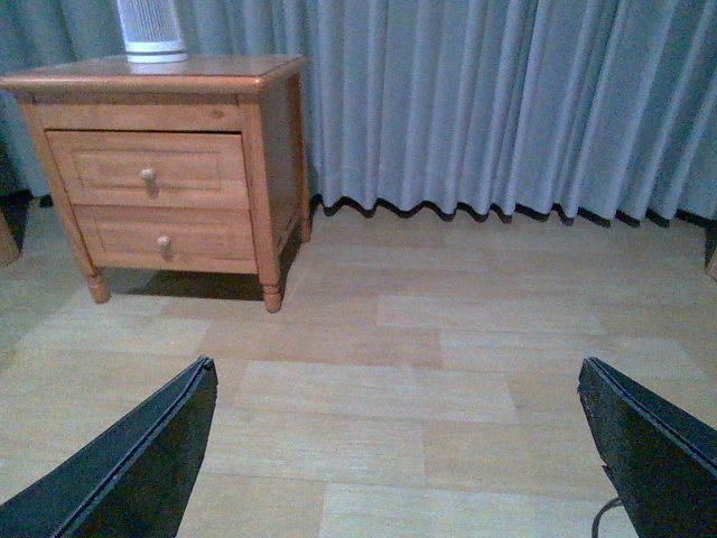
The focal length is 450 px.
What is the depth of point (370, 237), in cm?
134.5
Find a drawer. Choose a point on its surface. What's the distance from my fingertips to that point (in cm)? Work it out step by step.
Where the fingertips would meet: pixel (393, 374), depth: about 10.0 cm
Drawer: pixel (108, 168), depth: about 83.9 cm
Ahead = object depth - fingertip depth = 83.9 - 10.0 = 73.9 cm
Right of the fingertips: about -48.3 cm
Down from the fingertips: about -22.3 cm
Distance = sqrt(ahead^2 + right^2 + down^2) = sqrt(73.9^2 + (-48.3)^2 + (-22.3)^2) = 91.1 cm
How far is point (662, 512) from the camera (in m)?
0.078
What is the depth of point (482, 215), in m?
1.400
